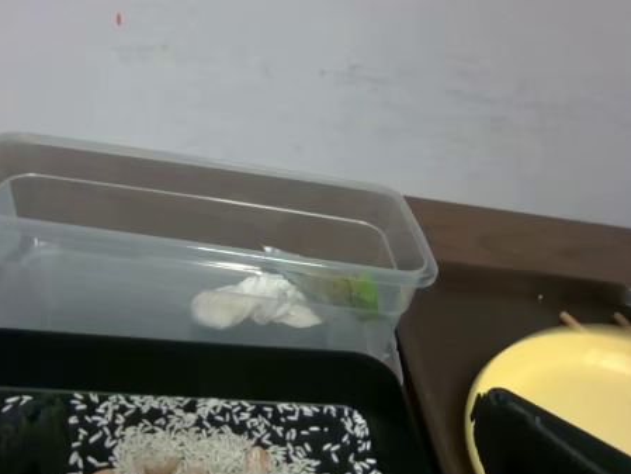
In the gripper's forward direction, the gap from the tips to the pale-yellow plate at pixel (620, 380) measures 19.6 centimeters.
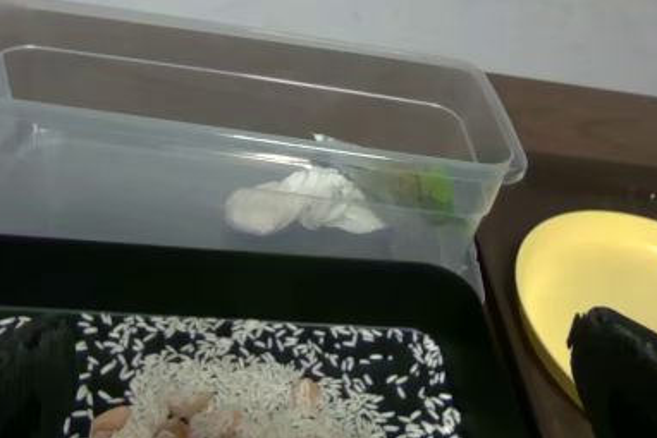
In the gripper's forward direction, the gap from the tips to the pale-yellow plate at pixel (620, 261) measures 22.0 centimeters.
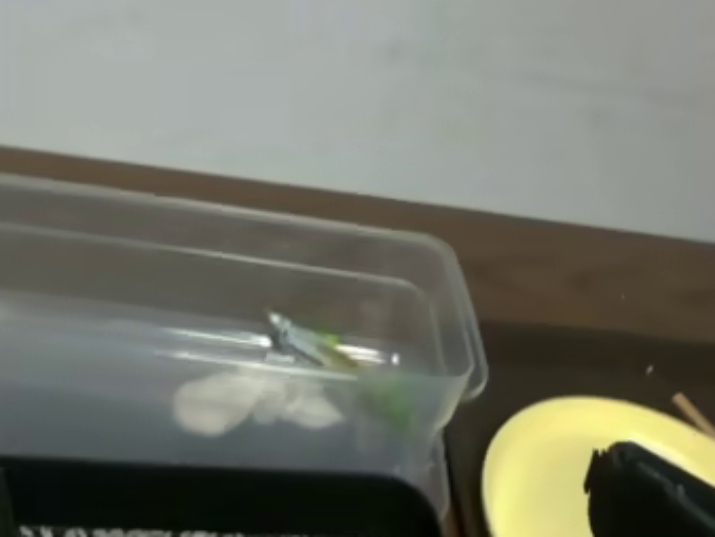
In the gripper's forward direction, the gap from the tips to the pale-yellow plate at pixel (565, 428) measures 25.0 centimeters.
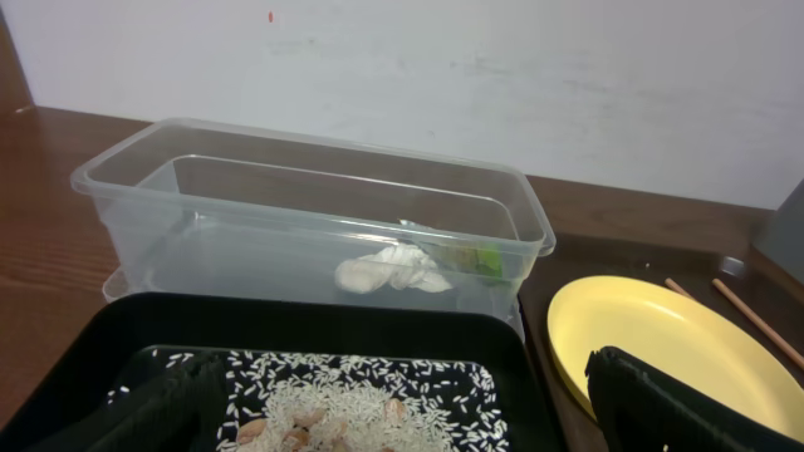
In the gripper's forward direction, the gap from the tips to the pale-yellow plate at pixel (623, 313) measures 22.0 centimeters.
